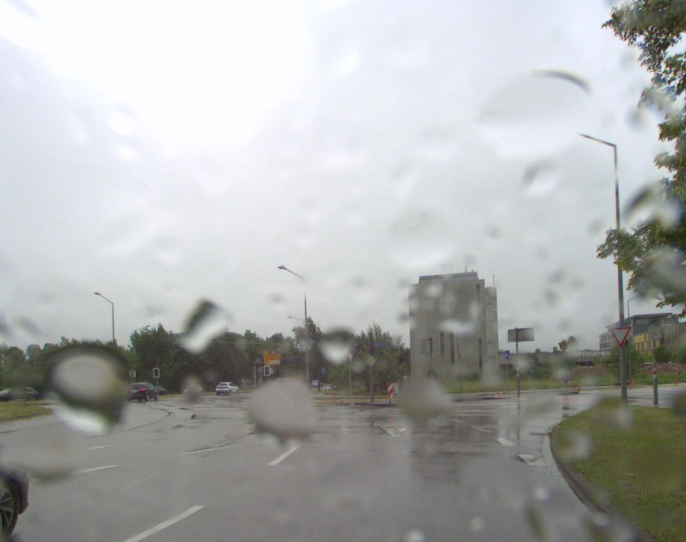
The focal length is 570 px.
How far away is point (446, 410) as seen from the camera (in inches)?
904

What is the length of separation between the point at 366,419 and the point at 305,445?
16.9 m

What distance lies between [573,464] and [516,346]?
28190mm

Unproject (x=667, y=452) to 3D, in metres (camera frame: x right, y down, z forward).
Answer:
(5.46, 3.05, 9.35)

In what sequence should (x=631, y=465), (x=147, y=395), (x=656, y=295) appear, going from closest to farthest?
(x=631, y=465) → (x=656, y=295) → (x=147, y=395)

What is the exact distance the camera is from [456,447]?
428 inches

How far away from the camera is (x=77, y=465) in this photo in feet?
28.7

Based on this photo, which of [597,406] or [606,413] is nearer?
[606,413]

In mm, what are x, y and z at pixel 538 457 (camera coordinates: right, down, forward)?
(3391, 3220, 9572)

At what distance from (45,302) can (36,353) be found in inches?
71.9

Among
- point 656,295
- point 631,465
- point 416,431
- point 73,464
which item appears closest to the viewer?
point 631,465

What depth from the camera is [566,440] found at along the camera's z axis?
11.3 m

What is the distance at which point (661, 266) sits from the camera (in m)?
14.8

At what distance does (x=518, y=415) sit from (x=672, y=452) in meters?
26.3

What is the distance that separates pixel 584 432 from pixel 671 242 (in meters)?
5.55

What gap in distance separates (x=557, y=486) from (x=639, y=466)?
6.06 ft

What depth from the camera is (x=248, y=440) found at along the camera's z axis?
12289 mm

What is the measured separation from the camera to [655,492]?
19.8 ft

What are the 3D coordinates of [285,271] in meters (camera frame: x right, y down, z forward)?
(-4.57, 0.24, 45.24)

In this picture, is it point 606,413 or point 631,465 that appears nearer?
point 631,465

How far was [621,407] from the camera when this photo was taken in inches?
797

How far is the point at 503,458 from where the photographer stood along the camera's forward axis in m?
9.11

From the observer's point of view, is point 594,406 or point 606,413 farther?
point 594,406
